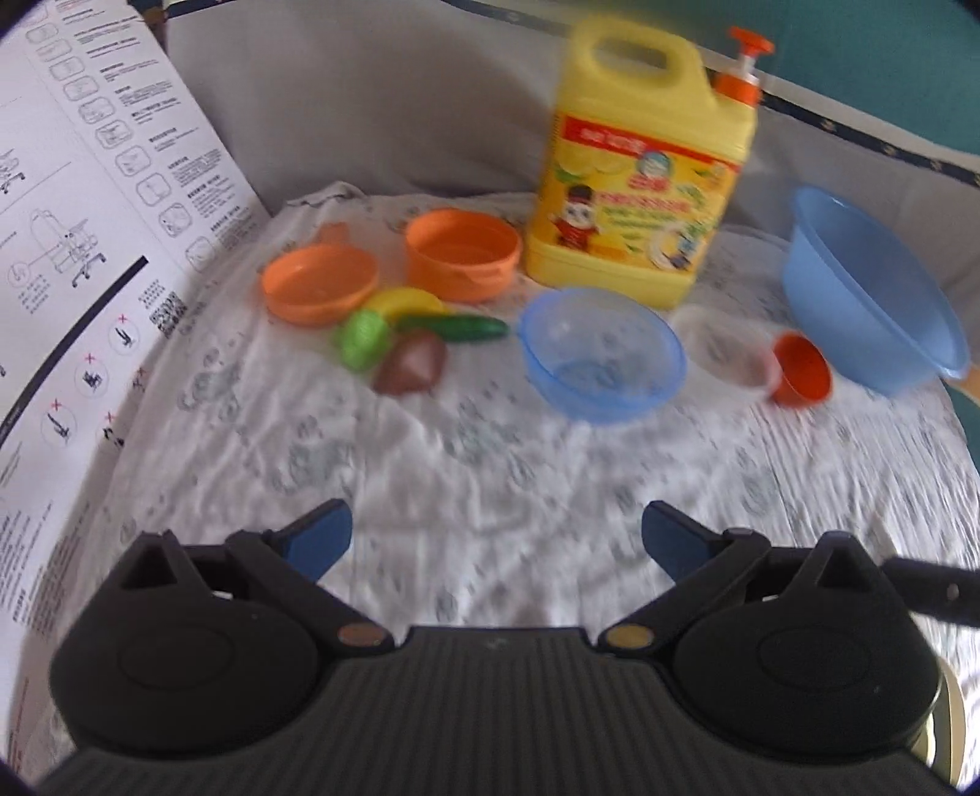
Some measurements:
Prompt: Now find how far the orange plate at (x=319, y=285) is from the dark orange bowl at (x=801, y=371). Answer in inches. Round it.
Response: 16 inches

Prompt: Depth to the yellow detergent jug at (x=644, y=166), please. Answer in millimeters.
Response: 285 millimeters

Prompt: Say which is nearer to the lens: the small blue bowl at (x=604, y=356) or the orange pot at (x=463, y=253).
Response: the small blue bowl

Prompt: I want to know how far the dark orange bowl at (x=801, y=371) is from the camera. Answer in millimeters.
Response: 322 millimeters

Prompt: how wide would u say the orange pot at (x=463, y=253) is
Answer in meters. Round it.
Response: 0.09 meters

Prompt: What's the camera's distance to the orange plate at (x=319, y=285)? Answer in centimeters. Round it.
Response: 33 centimeters

